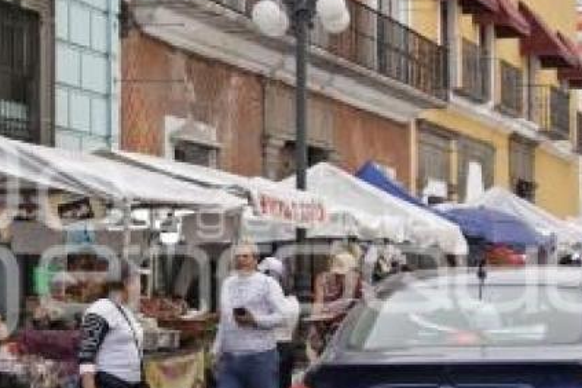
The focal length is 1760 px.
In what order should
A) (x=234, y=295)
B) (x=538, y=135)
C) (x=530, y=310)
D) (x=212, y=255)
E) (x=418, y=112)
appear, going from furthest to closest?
(x=538, y=135) → (x=418, y=112) → (x=212, y=255) → (x=234, y=295) → (x=530, y=310)

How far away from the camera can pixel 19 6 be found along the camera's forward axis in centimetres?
1771

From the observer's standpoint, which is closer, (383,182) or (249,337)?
(249,337)

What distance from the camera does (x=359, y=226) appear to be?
719 inches

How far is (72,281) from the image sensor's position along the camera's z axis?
1450 cm

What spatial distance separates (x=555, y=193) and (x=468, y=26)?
37.4ft

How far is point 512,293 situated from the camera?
858cm

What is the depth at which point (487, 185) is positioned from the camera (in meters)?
37.6

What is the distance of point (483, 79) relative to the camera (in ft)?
120

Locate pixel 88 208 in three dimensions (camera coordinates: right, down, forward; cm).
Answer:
(-176, 13, 1531)

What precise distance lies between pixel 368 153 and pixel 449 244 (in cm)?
856

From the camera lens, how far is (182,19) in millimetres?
20796

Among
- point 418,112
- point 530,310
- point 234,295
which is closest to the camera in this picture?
point 530,310

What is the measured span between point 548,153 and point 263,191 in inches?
1191

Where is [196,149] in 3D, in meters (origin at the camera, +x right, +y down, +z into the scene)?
(-1.19, -0.56, 22.05)

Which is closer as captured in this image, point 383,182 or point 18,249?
point 18,249

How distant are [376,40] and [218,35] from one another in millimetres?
6211

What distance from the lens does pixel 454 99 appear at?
34.2 meters

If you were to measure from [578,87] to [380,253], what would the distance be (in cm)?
2531

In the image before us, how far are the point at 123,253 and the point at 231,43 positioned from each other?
29.0ft

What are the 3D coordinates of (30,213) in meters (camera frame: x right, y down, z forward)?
(-2.21, 0.17, 14.89)

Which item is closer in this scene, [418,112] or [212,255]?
[212,255]

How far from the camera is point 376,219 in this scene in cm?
1896
